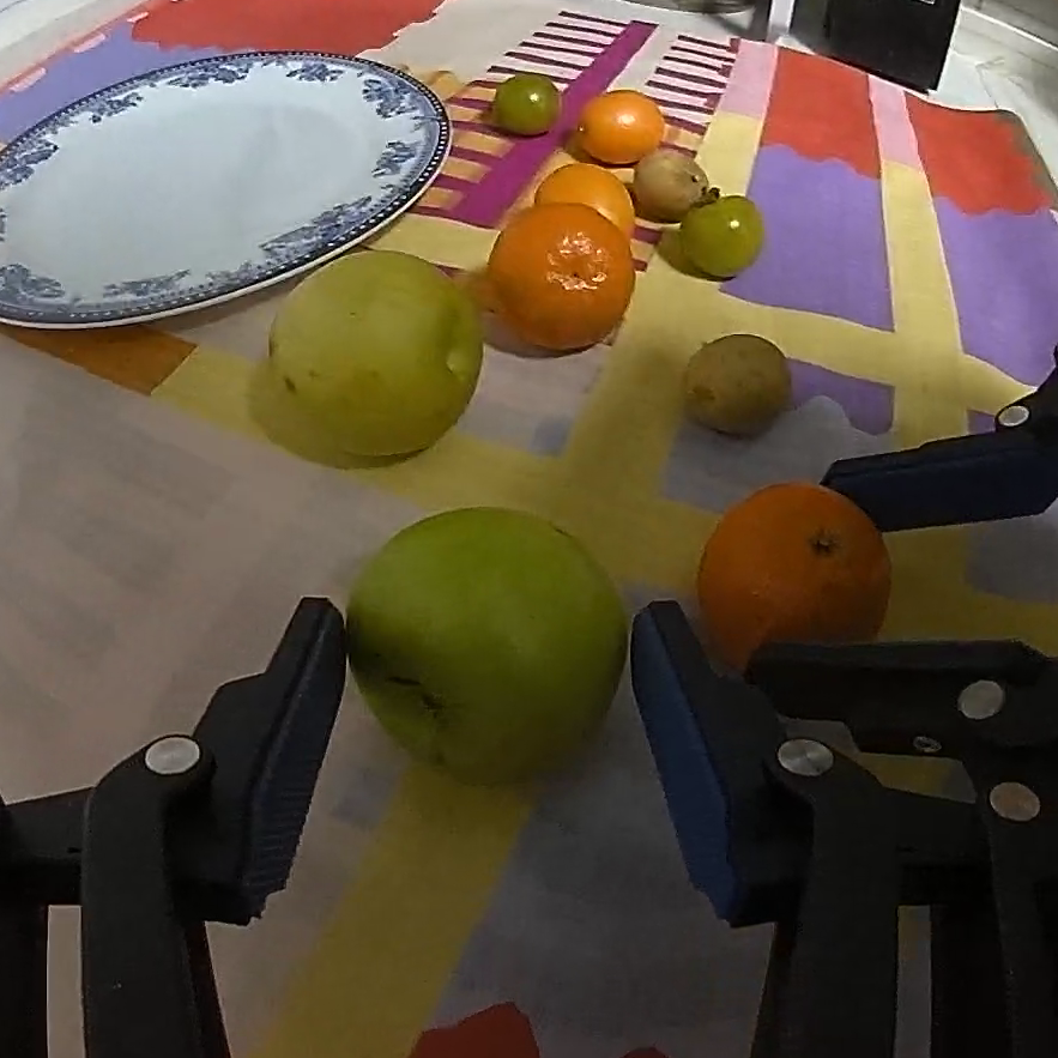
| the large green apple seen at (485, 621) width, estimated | 4.6 centimetres |
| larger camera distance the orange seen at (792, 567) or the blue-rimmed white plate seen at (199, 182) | The blue-rimmed white plate |
